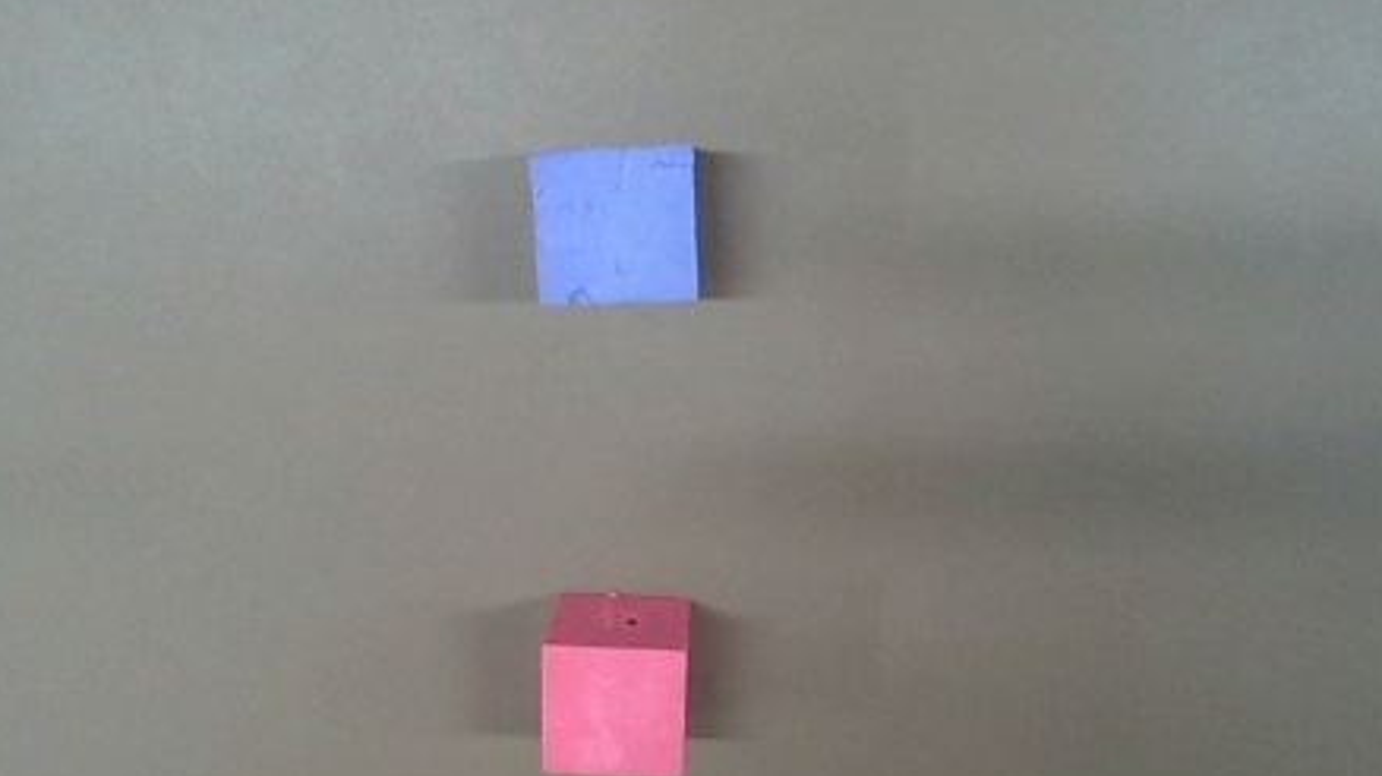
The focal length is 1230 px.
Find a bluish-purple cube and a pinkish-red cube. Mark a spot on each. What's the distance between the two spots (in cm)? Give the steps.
Bluish-purple cube: pixel (616, 209), depth ≈ 46.3 cm
Pinkish-red cube: pixel (616, 651), depth ≈ 50.8 cm
Offset in the image plane ≈ 17.5 cm
Depth offset = 50.8 - 46.3 = 4.5 cm
Distance = √(offset in the image plane² + depth offset²) = √(17.5² + 4.5²) = 18.1 cm
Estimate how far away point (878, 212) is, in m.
0.52
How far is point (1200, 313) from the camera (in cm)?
52.1
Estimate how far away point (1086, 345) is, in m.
0.53
